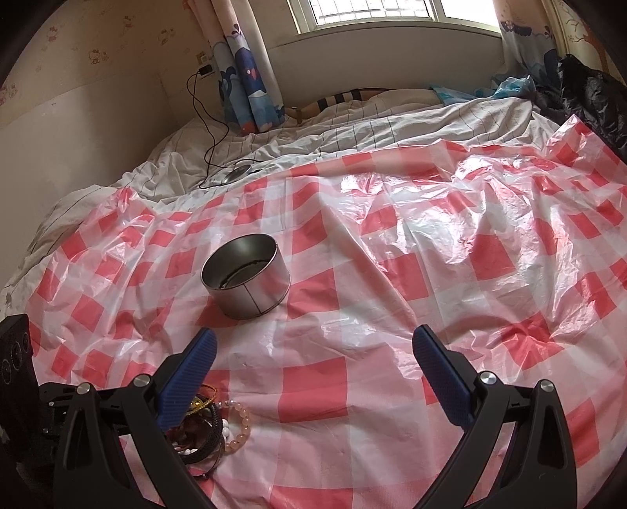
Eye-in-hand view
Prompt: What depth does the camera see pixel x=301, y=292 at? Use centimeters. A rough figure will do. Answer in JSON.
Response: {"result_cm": 26}

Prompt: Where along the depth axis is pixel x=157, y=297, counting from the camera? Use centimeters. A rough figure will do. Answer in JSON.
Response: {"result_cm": 32}

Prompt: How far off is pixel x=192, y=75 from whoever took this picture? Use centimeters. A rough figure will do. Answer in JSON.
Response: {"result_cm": 77}

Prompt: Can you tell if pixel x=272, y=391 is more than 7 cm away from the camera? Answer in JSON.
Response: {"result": true}

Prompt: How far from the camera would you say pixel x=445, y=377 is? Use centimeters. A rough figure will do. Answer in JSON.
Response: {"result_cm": 7}

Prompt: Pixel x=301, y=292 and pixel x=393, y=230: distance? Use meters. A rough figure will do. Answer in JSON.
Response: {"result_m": 0.14}

